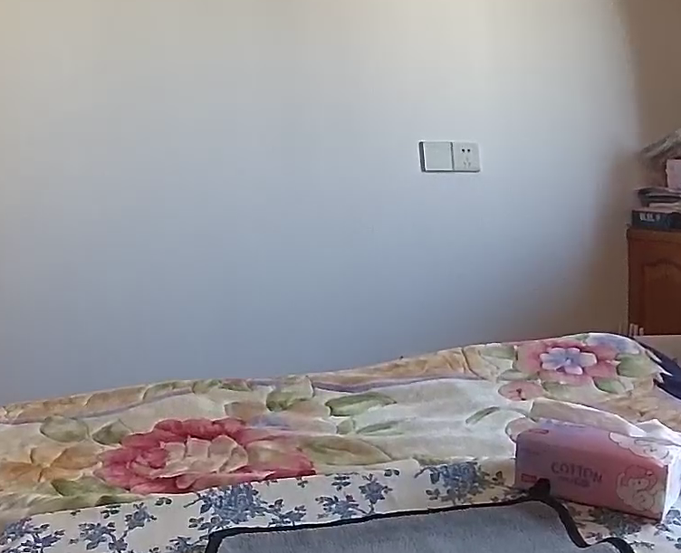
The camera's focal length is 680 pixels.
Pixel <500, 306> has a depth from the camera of 194 cm.
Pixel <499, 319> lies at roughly 194 cm from the camera.
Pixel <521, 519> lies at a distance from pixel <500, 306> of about 146 cm.
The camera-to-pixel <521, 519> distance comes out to 52 cm.
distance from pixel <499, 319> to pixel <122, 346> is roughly 107 cm
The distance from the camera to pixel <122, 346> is 176 cm.
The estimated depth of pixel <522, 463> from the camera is 61 cm.
